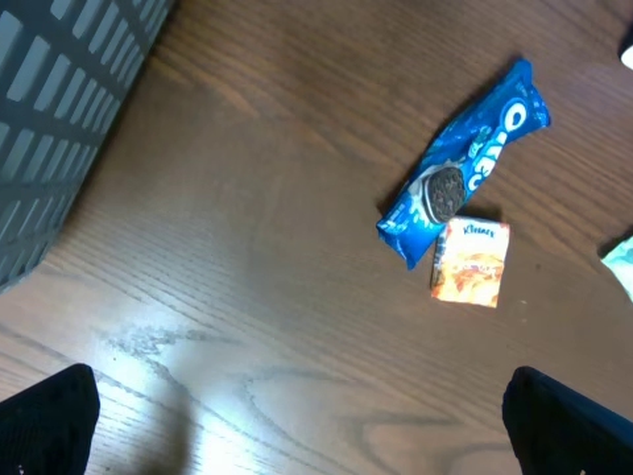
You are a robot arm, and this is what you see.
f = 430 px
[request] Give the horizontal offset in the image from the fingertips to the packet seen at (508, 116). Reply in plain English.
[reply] The side offset from the fingertips to the packet seen at (508, 116) works out to 167 mm to the right.
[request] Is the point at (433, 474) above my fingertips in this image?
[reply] No.
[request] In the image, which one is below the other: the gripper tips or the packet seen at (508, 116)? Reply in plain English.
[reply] The gripper tips appear below the packet seen at (508, 116) in the image.
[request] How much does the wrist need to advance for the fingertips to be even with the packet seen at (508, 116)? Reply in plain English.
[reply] The remaining forward travel before the fingers are even with the packet seen at (508, 116) is 276 mm.
